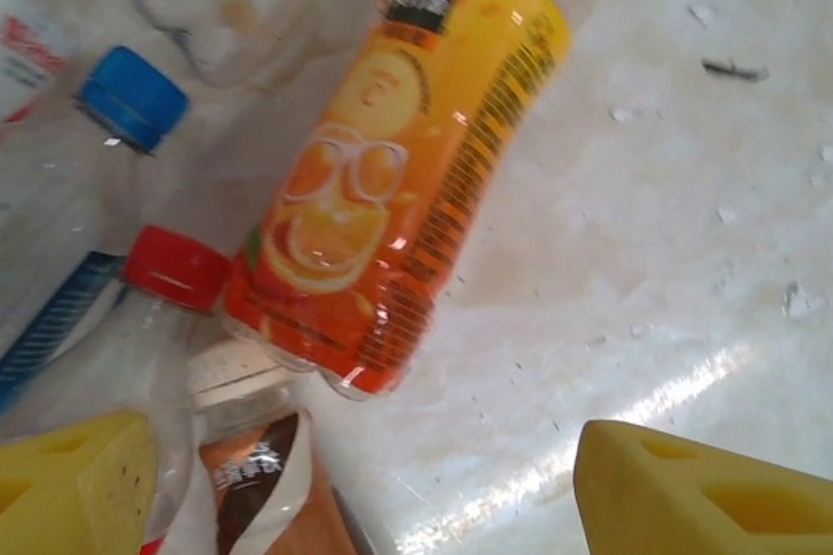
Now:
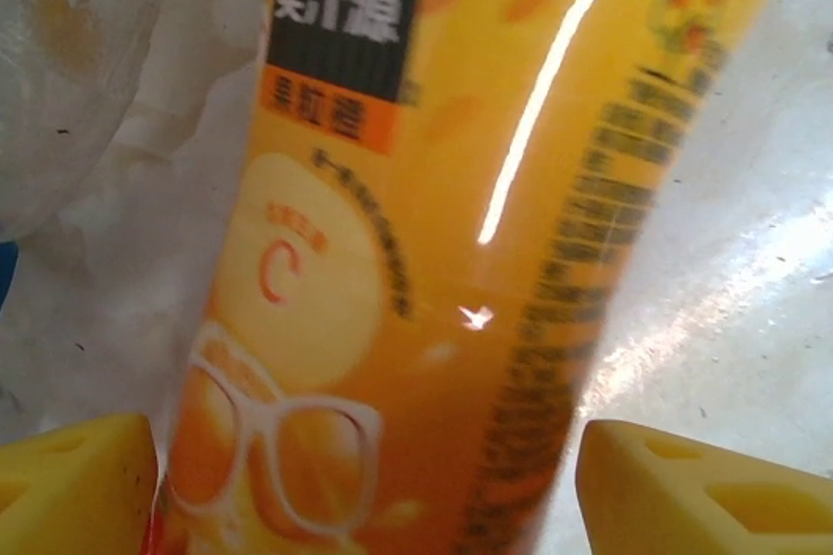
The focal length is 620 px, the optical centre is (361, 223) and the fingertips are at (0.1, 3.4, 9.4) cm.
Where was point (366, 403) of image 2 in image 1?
[403, 146]
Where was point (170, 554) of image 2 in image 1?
[277, 229]
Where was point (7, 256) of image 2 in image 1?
[181, 106]
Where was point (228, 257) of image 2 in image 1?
[343, 93]
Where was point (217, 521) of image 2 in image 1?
[318, 198]
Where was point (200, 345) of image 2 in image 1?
[318, 133]
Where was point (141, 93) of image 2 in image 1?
[275, 61]
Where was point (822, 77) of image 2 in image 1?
[604, 123]
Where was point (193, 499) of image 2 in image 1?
[303, 192]
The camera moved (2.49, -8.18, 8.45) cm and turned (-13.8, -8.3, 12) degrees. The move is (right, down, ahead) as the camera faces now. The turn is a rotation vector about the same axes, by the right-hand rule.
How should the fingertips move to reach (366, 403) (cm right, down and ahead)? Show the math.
Same point in image 1: (403, 146)
Lens distortion: small
Corrected for the turn = (403, 146) rotated by (13.8, 8.3, -12) degrees = (465, -34)
Disparity in y = -34 - 403 = -437 px
Pixels from centre = -34 - 223 = -257 px
Depth = (focal length * move down - pixels from centre * move ahead) / disparity = (620 * (-8.18) - (-257) * 8.45) / (-437) = (-5071.6 - (-2171.65)) / (-437) = -2899.95 / (-437) = 6.6 cm
Right of the camera = (x - centre x) * depth / focal length = (366 - 361) * 6.6 / 620 = 0.1 cm
Down from the camera = (y - centre y) * depth / focal length = (403 - 223) * 6.6 / 620 = 1.9 cm
Offset = (right, down, depth) - fingertips = (0.1, 1.9, 6.6) - (0.1, 3.4, 9.4) = (0.0, -1.5, -2.8) cm
Between the fingers? no
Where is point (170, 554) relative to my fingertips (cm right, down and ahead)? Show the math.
Same point in image 1: (277, 229)
Lens distortion: small
Corrected for the turn = (277, 229) rotated by (13.8, 8.3, -12) degrees = (353, 87)
Disparity in y = 87 - 554 = -467 px
Pixels from centre = 87 - 223 = -136 px
Depth = (focal length * move down - pixels from centre * move ahead) / disparity = (620 * (-8.18) - (-136) * 8.45) / (-467) = (-5071.6 - (-1149.2)) / (-467) = -3922.4 / (-467) = 8.4 cm
Right of the camera = (x - centre x) * depth / focal length = (170 - 361) * 8.4 / 620 = -2.6 cm
Down from the camera = (y - centre y) * depth / focal length = (554 - 223) * 8.4 / 620 = 4.5 cm
Offset = (right, down, depth) - fingertips = (-2.6, 4.5, 8.4) - (0.1, 3.4, 9.4) = (-2.7, 1.1, -1.0) cm
Between the fingers? maybe
